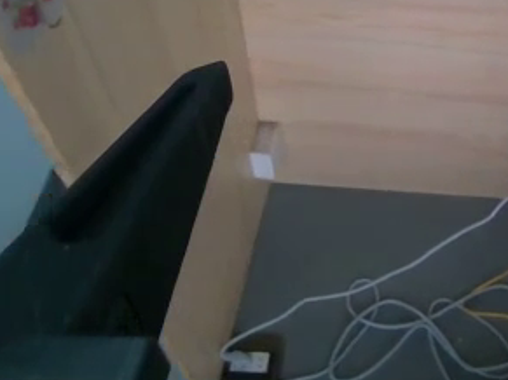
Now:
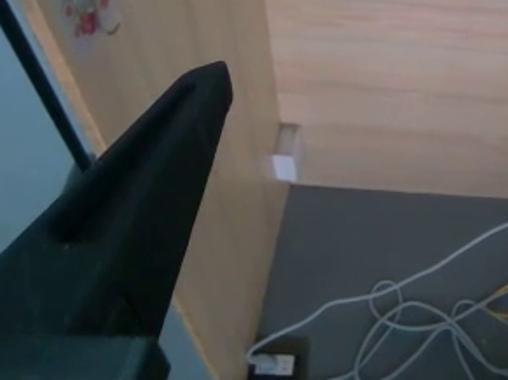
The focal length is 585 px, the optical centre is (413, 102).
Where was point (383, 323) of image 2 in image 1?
[359, 321]
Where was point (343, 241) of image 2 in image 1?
[321, 239]
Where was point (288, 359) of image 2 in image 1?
[264, 357]
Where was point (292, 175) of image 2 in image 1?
[270, 173]
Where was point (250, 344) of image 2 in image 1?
[225, 341]
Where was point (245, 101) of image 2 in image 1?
hidden
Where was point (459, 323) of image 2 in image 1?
[435, 321]
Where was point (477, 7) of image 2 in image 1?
[449, 5]
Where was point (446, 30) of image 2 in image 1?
[419, 28]
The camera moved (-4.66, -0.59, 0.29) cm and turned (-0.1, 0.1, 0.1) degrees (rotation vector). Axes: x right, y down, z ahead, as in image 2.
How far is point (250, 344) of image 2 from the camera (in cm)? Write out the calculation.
In image 1: (225, 341)
Lens distortion: small
Without the rotation = (225, 341) rotated by (0.1, -0.1, -0.1) degrees = (224, 340)
Disparity in x = 224 - 250 = -26 px
Pixels from centre = 224 - 413 = -189 px
Depth = (focal length × move right - pixels from centre × move ahead) / disparity = (585 × (-4.66) - (-189) × 0.29) / (-26) = (-2726.1 - (-54.81)) / (-26) = -2671.29 / (-26) = 102.7 cm
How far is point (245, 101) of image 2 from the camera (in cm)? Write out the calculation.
In image 1: hidden, so can't triangulate
Depth by eye ≈ 86.8 cm
